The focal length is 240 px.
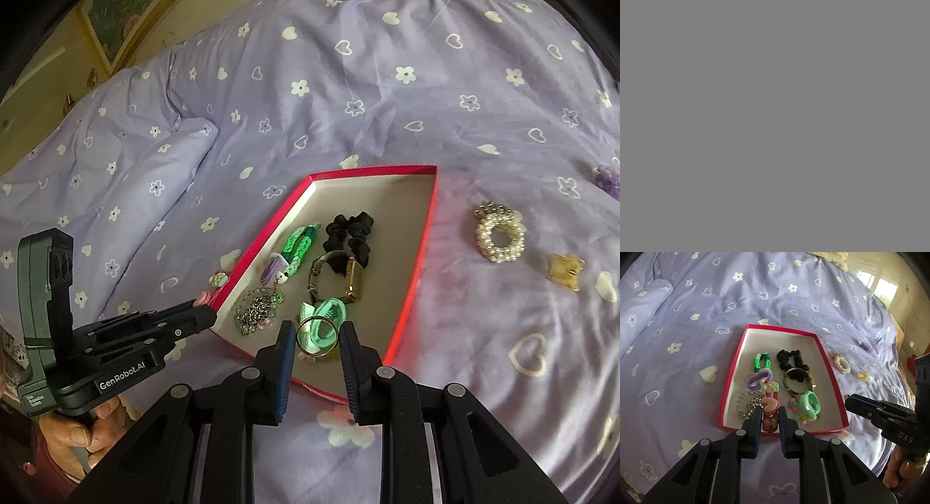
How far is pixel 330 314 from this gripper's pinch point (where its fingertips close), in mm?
82

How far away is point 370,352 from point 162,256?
0.488 meters

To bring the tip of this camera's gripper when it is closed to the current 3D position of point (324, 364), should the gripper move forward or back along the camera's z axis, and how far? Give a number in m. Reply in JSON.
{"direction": "forward", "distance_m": 0.060}

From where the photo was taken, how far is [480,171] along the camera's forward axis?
247 millimetres

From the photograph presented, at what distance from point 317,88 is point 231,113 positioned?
295mm

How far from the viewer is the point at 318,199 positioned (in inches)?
14.32

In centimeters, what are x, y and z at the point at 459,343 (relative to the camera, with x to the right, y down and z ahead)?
(11.2, 6.0, 15.3)

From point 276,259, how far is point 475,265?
205 millimetres

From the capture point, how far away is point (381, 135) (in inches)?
15.09

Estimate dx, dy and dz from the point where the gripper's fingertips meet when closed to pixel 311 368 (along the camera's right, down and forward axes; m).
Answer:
(-0.003, 0.051, 0.062)

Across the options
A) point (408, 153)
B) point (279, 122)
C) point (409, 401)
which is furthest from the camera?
point (279, 122)

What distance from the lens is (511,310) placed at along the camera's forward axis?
0.486ft

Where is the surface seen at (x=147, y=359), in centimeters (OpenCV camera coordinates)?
(-9.8, 5.4, 10.6)

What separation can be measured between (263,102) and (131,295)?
0.555 m

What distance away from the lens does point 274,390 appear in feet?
0.240

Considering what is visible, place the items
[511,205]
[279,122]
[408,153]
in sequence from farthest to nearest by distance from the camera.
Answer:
[279,122], [408,153], [511,205]

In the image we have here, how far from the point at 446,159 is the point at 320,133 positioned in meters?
0.273

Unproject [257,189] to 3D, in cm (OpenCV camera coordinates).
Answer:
(-11.0, -14.7, 43.7)

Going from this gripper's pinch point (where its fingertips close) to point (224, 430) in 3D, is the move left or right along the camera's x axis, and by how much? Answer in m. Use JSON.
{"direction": "left", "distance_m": 0.026}

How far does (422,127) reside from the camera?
34.2cm

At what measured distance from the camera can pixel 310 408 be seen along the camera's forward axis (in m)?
0.147

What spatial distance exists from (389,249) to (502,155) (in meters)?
0.252

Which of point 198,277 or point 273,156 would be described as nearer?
point 198,277

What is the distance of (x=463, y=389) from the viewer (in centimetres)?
6.4

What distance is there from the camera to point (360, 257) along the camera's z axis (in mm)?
231

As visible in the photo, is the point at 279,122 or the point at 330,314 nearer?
the point at 330,314

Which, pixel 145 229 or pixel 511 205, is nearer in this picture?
pixel 511 205
